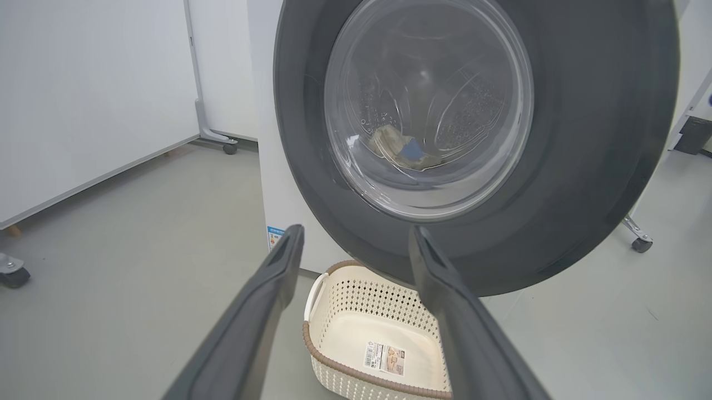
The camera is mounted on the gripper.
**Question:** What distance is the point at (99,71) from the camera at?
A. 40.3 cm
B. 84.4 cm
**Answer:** B.

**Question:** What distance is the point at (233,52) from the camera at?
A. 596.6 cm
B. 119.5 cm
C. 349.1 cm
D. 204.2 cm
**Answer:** B.

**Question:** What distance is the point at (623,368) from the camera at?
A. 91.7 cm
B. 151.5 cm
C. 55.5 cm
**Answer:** C.

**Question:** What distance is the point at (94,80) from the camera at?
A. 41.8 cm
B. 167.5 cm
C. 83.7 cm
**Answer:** C.

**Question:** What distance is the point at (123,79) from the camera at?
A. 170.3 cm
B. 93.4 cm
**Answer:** B.

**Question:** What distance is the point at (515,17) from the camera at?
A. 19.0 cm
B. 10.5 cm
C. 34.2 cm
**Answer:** C.

